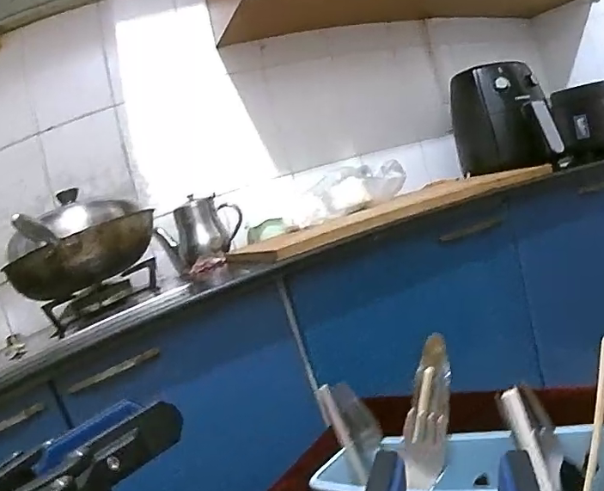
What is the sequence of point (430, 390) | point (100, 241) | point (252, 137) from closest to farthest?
point (430, 390), point (100, 241), point (252, 137)

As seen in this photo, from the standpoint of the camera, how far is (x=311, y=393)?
81.8cm

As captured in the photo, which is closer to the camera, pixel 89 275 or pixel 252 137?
pixel 89 275

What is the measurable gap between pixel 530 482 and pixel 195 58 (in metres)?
1.334

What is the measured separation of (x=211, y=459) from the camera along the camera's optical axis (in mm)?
759

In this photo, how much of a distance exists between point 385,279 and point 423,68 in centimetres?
87.7

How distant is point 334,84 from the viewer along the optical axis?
139.6cm

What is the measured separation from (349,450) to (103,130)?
109.8 cm

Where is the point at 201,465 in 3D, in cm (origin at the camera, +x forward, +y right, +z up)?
(75.3, -16.8, -32.4)

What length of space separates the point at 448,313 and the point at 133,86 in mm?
918

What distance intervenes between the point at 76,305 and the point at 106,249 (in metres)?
0.149

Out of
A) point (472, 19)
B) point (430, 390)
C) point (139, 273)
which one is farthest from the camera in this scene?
point (472, 19)

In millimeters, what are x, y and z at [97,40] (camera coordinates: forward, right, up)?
(1189, -537, 515)

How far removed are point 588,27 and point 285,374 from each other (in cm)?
143.9

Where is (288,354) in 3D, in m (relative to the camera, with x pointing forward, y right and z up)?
(0.808, -0.023, -0.167)

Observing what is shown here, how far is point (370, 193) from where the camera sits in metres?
1.106

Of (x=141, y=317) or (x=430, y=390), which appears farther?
(x=141, y=317)

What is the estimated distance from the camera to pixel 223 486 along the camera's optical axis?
0.763 m

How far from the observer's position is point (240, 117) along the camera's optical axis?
51.65 inches

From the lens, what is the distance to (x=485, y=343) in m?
0.938

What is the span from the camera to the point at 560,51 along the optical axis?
155.5 centimetres

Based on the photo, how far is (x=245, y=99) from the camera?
1316mm

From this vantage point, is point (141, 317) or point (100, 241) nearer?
point (141, 317)
